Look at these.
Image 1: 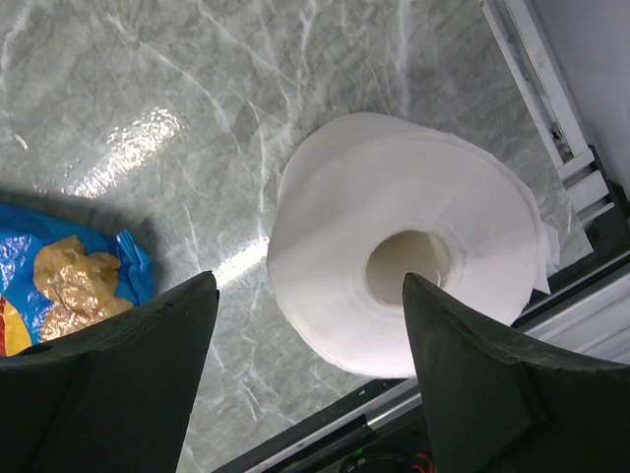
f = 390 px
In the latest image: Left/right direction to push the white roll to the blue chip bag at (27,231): left.
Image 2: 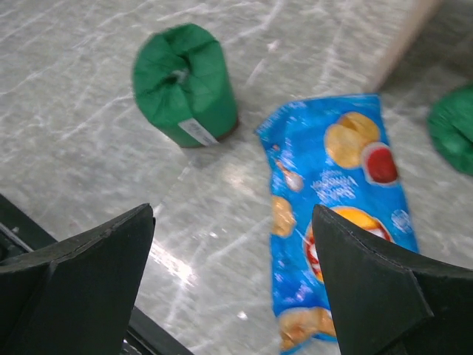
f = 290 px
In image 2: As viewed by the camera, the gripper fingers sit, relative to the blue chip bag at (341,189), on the left.
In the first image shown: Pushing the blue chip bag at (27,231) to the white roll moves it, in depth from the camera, closer
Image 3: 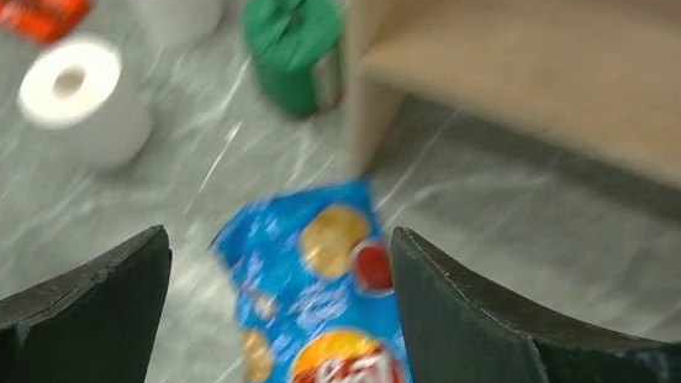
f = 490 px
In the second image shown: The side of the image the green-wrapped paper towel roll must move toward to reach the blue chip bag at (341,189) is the right.
